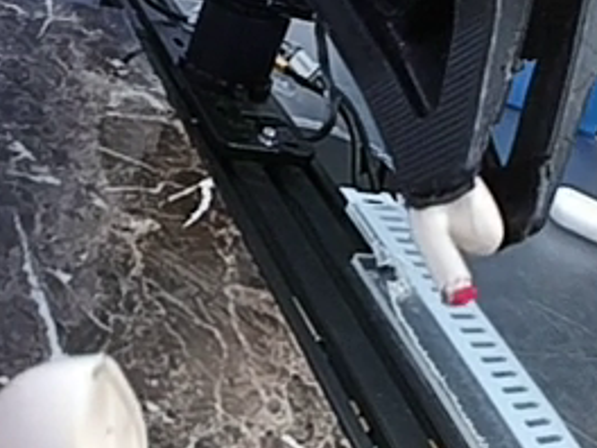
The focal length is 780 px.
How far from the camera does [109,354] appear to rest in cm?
29.9

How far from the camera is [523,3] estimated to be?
0.456 ft

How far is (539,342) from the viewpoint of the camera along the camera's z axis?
0.422m

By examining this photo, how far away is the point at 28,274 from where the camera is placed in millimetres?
319

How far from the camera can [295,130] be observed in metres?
0.520

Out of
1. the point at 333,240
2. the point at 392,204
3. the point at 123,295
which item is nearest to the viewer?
the point at 123,295

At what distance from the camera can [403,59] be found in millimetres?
160

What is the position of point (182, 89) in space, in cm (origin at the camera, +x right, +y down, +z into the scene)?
(-7.9, -9.2, 52.1)

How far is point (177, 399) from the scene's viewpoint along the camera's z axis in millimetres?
293

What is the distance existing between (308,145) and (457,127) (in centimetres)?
37.3

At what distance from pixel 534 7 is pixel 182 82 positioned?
395 mm

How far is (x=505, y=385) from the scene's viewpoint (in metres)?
0.377

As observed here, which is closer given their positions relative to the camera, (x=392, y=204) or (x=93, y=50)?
(x=392, y=204)

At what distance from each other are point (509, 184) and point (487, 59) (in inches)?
0.94

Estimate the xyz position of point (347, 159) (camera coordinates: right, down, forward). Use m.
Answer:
(0.033, -0.044, 0.531)

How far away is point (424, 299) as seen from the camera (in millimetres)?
414

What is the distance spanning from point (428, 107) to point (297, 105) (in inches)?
16.58

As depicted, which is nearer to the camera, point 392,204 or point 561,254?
point 392,204

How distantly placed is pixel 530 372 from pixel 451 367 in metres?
0.055

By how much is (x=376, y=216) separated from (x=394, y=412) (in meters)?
0.165

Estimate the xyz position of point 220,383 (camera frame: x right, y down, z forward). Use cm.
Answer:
(-3.1, 6.5, 30.9)

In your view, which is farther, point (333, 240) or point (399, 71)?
point (333, 240)

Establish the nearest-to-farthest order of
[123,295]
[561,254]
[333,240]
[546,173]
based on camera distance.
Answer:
[546,173]
[123,295]
[333,240]
[561,254]
